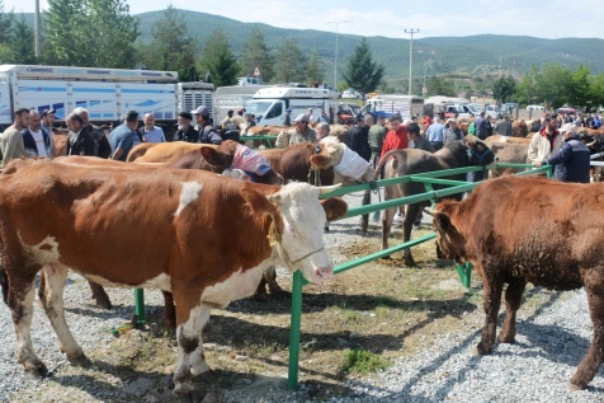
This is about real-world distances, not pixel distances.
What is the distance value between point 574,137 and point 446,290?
3.95m

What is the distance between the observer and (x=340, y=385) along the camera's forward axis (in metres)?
5.07

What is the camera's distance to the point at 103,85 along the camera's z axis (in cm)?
2616

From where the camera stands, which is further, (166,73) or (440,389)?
(166,73)

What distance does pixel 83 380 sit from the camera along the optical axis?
5292mm

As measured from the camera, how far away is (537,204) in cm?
544

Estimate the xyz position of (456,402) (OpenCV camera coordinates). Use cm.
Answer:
(119, 155, 476)

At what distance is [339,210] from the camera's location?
16.9ft

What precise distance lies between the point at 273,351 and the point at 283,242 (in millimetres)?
1513

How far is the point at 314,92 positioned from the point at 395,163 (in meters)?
23.3

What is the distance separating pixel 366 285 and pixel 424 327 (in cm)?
162

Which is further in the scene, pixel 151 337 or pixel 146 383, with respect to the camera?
pixel 151 337

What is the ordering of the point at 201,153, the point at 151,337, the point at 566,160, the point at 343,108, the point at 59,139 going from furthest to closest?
the point at 343,108
the point at 59,139
the point at 566,160
the point at 201,153
the point at 151,337

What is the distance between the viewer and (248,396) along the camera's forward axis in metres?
4.92

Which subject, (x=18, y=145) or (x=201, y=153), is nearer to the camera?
(x=201, y=153)

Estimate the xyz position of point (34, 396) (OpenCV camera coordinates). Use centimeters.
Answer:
(-214, 156, 502)

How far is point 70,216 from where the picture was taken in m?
5.08

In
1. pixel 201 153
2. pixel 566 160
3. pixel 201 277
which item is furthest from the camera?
pixel 566 160

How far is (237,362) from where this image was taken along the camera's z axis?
562 centimetres

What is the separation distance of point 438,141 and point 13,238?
13598mm

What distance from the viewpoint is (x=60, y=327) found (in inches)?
221

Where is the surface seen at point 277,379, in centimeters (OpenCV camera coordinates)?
(-21, 150, 522)

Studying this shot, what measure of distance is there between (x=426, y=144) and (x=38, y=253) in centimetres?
856
